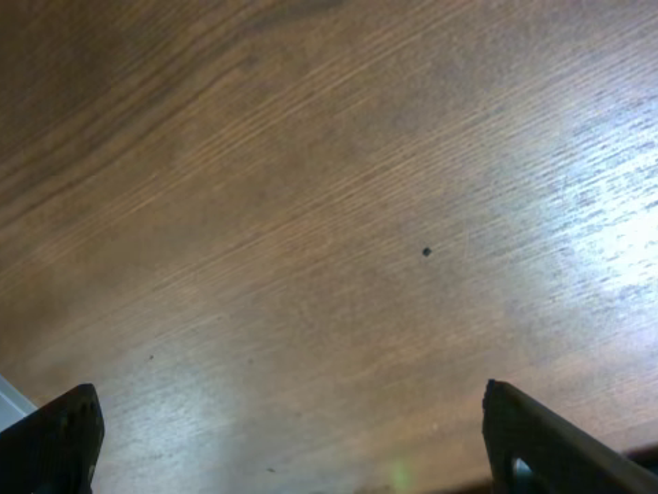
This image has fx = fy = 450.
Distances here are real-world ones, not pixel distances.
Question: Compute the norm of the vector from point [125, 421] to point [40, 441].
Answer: 258 mm

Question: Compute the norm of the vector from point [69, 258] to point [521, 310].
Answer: 254 mm

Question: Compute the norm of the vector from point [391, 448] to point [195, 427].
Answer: 132 mm

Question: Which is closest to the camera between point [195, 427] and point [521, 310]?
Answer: point [521, 310]

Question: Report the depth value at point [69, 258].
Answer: 241 mm

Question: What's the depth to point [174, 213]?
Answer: 229 mm

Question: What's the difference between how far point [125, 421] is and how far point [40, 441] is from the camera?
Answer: 225 mm

